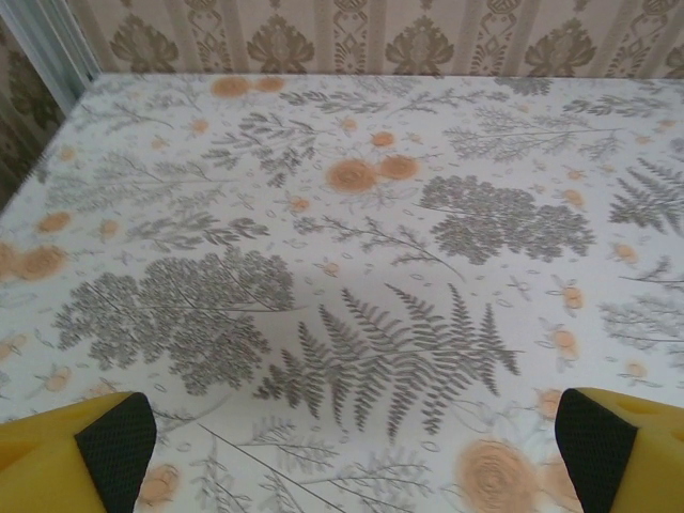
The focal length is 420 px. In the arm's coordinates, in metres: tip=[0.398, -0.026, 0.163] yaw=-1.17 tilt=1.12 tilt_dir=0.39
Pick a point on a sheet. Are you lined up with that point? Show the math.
Sheet: at (353, 280)
Going straight down, the gripper lands at: (349, 505)
Gap right in the picture ≈ 0.005 m
Gap up in the picture ≈ 0.136 m
Picture right, in the arm's axes = (cos(yaw), sin(yaw)) = (cos(-1.17), sin(-1.17)) = (0.390, -0.921)
Picture up, in the arm's axes = (-sin(yaw), cos(yaw)) = (0.921, 0.390)
Move = gap right × picture right + gap up × picture up = 0.005 × (0.390, -0.921) + 0.136 × (0.921, 0.390) = (0.127, 0.048) m
Goal = tip + move = (0.398, -0.026) + (0.127, 0.048) = (0.525, 0.022) m
Distance to move = √(0.127² + 0.048²) = 0.136 m
Lined up (within 0.02 m)? 0.136 ≥ 0.02, so no
